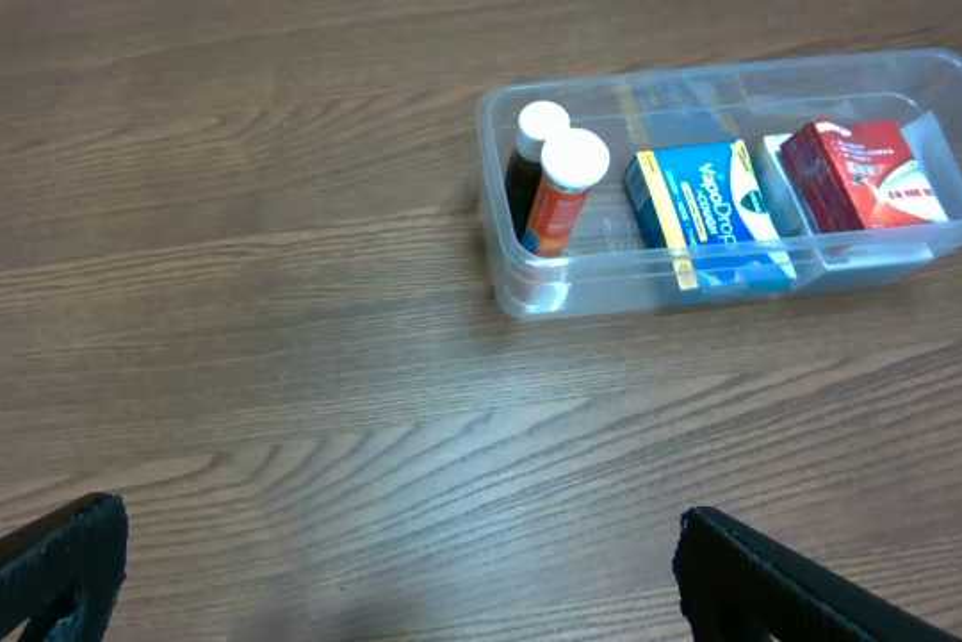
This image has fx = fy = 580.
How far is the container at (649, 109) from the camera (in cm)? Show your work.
Actual size ≈ 15.1 cm
Edge pixels: (717, 67), (738, 300)
Size in pixels = √((738 - 717)² + (300 - 67)²) = 234 px
Distance = focal length × actual size / size in pixels = 580 × 15.1 / 234 = 37.4 cm
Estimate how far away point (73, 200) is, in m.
0.455
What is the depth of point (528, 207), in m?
0.369
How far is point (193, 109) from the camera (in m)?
0.489
